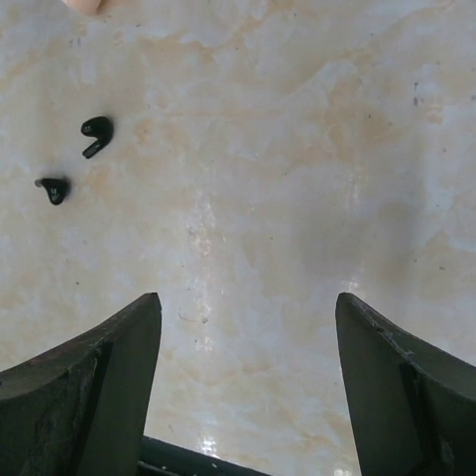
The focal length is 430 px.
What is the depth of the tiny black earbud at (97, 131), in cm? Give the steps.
Real size: about 2.1 cm
Edges: (97, 117), (98, 151)
Size in pixels = sqrt((98 - 97)^2 + (151 - 117)^2) = 34 px
Depth = focal length * real size / size in pixels = 430 * 2.1 / 34 = 26.6 cm
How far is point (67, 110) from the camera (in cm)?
28.4
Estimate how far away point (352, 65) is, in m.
0.212
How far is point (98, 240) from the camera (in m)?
0.290
